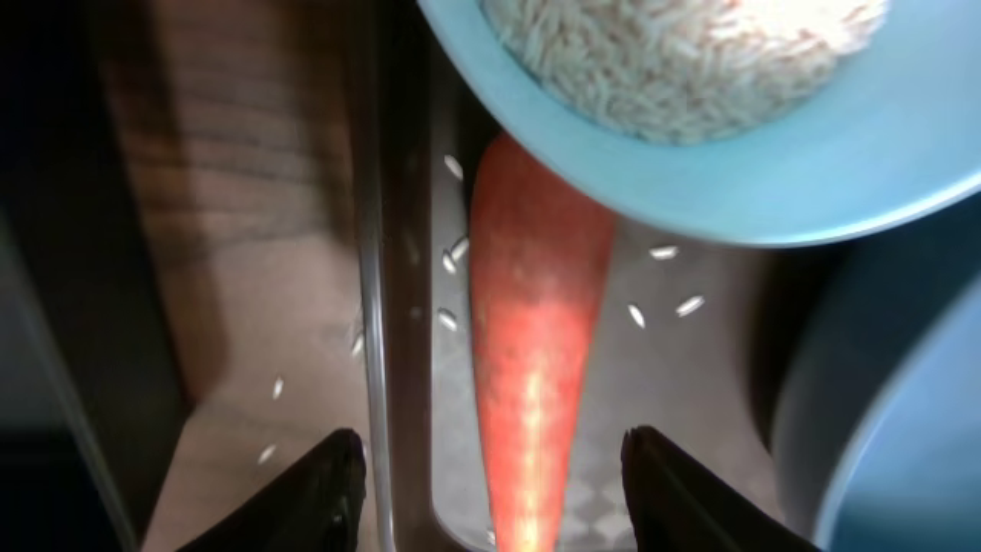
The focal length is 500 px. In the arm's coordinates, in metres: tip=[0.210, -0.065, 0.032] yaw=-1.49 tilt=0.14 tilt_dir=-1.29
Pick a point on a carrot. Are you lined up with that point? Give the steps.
Carrot: at (543, 229)
Spot straight below the gripper: (477, 381)
Error right in the picture ≈ 0.012 m
Error up in the picture ≈ 0.039 m
Picture right, in the arm's axes = (cos(yaw), sin(yaw)) = (cos(-1.49), sin(-1.49)) = (0.081, -0.997)
Picture up, in the arm's axes = (-sin(yaw), cos(yaw)) = (0.997, 0.081)
Move = error right × picture right + error up × picture up = 0.012 × (0.081, -0.997) + 0.039 × (0.997, 0.081) = (0.040, -0.009) m
New position = tip + move = (0.210, -0.065) + (0.040, -0.009) = (0.250, -0.074) m
Length of the move = √(0.040² + (-0.009)²) = 0.041 m
Lined up (within 0.02 m)? 0.041 ≥ 0.02, so no
